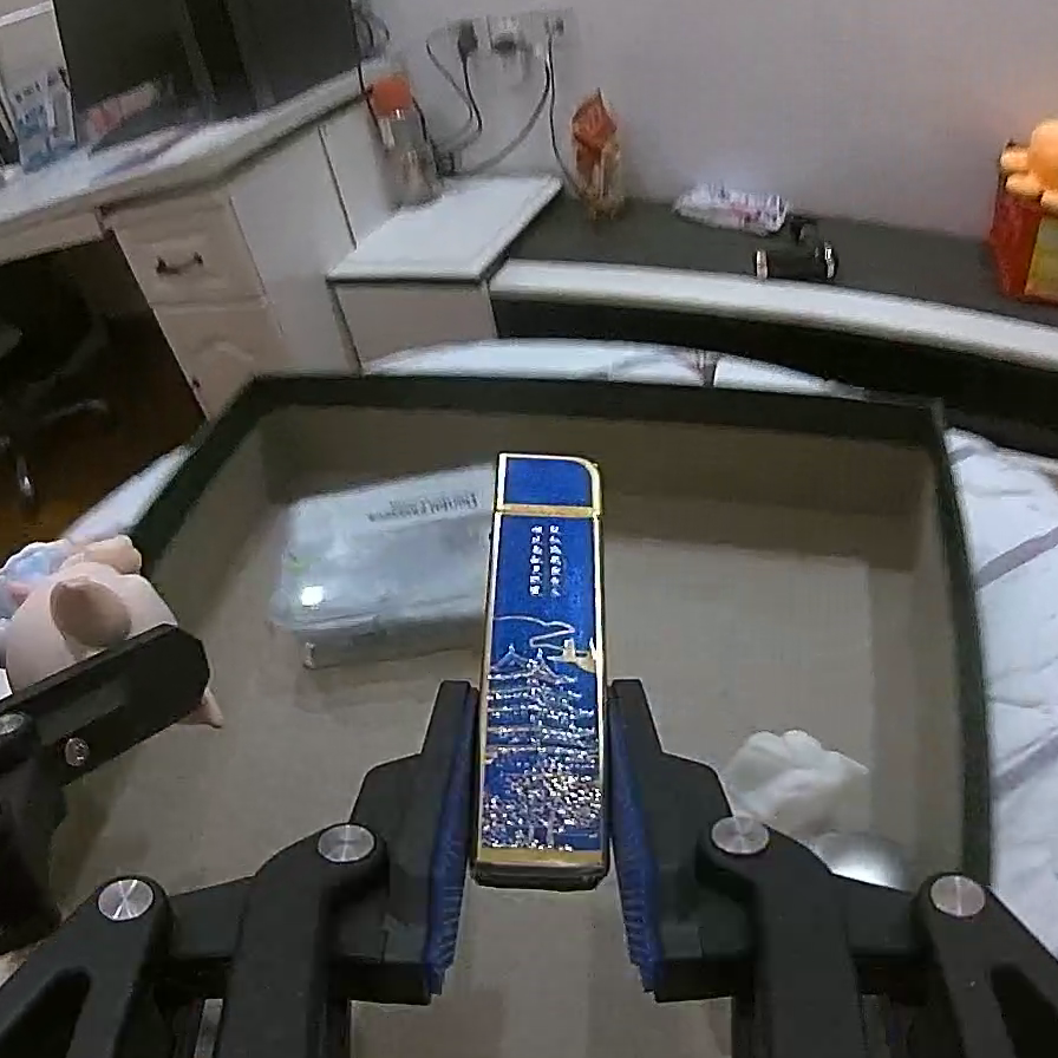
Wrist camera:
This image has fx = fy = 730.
<question>How wide is the long blue box from the gripper's point of view?</question>
<answer>Looks like 0.019 m.</answer>
<question>From where this photo was taken, how far away is the long blue box?</question>
<answer>The long blue box sits about 0.114 m away.</answer>
